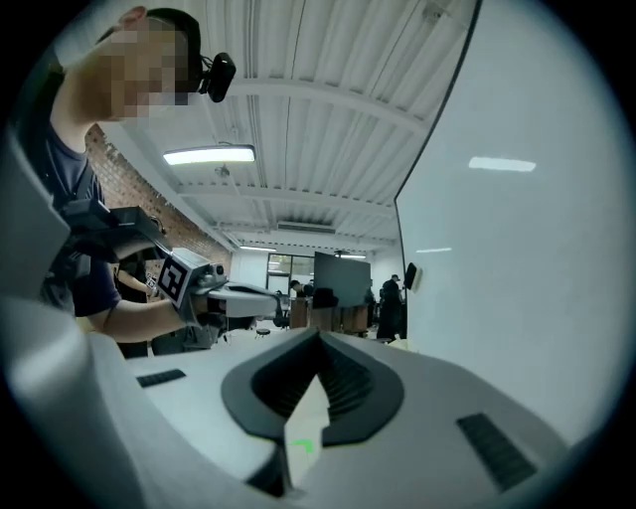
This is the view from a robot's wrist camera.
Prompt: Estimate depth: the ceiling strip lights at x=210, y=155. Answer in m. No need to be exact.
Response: 1.3 m

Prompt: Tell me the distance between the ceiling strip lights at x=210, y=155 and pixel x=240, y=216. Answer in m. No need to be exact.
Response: 2.3 m

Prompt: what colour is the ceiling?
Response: The ceiling is white.

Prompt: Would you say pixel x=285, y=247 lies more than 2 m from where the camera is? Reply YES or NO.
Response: YES

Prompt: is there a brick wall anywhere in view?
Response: Yes, there's a brick wall on the left behind the person.

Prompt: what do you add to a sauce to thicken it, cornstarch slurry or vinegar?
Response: Cornstarch slurry

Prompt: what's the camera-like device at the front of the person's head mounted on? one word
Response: Cap

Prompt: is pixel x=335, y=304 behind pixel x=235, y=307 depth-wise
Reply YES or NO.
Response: YES

